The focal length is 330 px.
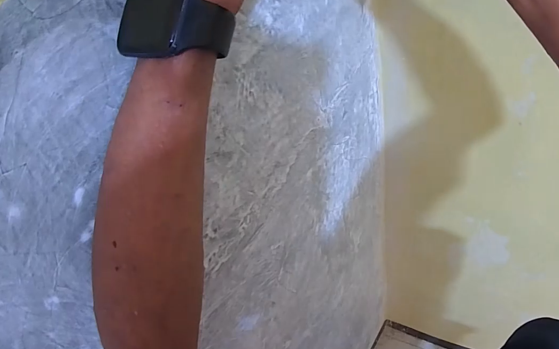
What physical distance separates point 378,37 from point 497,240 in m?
0.509

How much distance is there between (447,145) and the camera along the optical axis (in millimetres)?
531

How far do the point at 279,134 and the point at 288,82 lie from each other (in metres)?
0.055

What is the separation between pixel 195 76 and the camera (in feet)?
0.521

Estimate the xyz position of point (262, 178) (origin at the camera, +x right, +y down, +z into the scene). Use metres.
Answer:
(-0.018, 0.004, 0.341)

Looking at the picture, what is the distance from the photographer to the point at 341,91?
16.83 inches

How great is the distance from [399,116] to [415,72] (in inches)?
4.10

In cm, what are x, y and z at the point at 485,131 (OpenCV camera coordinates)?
(33.3, -7.2, 45.5)

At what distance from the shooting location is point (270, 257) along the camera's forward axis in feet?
1.301

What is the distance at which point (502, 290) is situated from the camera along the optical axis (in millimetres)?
692

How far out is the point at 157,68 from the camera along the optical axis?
0.499 ft

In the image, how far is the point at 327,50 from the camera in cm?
36.8

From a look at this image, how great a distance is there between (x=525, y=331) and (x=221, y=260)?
400mm

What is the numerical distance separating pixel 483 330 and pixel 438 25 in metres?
1.023

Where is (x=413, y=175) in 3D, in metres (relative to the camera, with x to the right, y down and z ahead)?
(0.277, 0.002, 0.640)

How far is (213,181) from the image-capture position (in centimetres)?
28.5

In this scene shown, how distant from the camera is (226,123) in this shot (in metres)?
0.278

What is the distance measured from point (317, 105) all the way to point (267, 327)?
314mm
